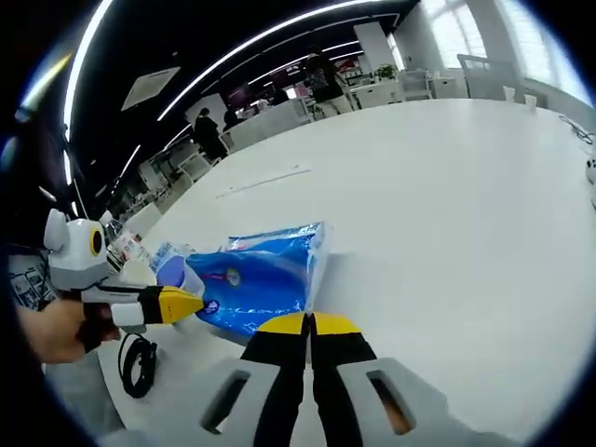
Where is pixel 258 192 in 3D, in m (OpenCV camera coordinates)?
(-0.102, -0.073, 0.400)

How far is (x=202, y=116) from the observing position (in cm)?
270.3

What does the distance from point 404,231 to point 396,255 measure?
3.2cm

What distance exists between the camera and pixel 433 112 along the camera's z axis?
1.476 feet

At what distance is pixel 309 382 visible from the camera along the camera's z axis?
106 mm

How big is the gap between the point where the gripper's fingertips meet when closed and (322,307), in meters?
0.028

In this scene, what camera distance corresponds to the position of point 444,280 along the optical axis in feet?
0.404

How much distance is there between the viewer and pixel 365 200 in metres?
0.240

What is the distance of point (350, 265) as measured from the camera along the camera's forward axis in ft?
0.576

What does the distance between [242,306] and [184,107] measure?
6.332 metres

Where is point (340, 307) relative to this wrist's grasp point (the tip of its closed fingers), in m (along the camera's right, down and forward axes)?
(0.016, 0.010, 0.020)

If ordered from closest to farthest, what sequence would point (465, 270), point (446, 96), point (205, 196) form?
1. point (465, 270)
2. point (205, 196)
3. point (446, 96)

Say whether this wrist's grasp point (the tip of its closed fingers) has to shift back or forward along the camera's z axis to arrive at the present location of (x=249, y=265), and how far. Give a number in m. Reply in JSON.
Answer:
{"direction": "forward", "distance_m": 0.025}

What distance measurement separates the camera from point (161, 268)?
297mm

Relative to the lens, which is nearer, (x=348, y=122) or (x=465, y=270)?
(x=465, y=270)

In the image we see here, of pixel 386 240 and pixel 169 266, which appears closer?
pixel 386 240

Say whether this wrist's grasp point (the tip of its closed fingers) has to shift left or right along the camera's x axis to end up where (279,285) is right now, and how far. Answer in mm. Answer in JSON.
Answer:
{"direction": "left", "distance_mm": 31}

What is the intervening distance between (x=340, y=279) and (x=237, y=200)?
0.326m

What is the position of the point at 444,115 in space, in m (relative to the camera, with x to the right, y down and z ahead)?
(0.408, -0.332, 0.404)

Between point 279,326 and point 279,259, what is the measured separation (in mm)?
57

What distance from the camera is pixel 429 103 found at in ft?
1.805

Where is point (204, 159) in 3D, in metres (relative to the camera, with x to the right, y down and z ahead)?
(-1.571, -1.031, 2.589)

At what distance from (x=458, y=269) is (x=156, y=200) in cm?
596.1

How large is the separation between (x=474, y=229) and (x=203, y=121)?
12.212ft

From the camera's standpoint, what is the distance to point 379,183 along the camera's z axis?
0.258 meters

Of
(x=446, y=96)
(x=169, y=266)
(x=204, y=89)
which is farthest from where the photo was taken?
(x=204, y=89)

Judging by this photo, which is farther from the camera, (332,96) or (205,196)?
(332,96)
